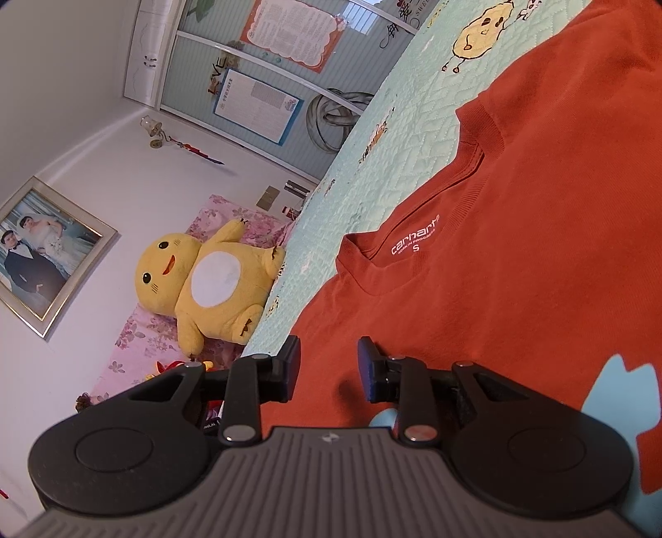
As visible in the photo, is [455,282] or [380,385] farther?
[455,282]

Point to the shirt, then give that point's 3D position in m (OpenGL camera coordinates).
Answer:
(538, 248), at (0.069, 0.007, -0.086)

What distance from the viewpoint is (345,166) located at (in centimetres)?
72.2

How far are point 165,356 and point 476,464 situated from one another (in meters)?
1.283

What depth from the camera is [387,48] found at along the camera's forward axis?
59.62 inches

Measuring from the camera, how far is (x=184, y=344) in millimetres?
1029

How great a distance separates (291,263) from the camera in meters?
0.859

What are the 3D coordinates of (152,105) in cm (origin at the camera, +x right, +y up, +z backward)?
(-150.7, 138.1, -199.4)

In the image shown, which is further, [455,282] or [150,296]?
[150,296]

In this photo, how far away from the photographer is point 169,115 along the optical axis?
2.055 metres

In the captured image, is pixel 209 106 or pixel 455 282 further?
pixel 209 106

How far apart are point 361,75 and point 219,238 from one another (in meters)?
1.383

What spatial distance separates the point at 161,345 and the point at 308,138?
1.698 meters

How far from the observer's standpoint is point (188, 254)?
1.122m

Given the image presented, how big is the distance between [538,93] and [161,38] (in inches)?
101.80

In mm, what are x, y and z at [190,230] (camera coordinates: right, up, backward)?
(-726, 204, -1455)

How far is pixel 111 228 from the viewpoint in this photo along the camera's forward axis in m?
1.383

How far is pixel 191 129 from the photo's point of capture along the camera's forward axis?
2.088 metres
